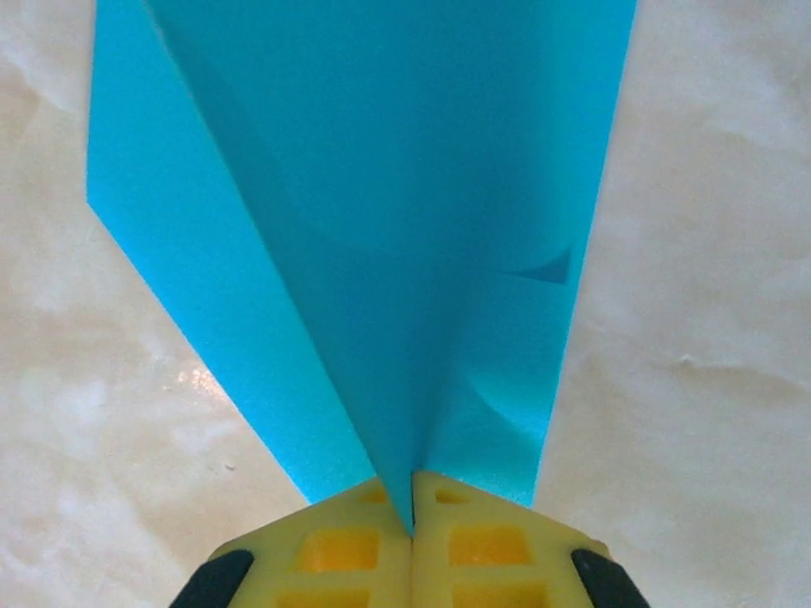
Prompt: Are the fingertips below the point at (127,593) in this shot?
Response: no

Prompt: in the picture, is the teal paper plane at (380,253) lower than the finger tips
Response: no

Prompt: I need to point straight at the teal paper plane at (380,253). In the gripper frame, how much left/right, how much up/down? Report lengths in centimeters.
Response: left 1 / up 4

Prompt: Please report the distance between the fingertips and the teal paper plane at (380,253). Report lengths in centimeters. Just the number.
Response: 5

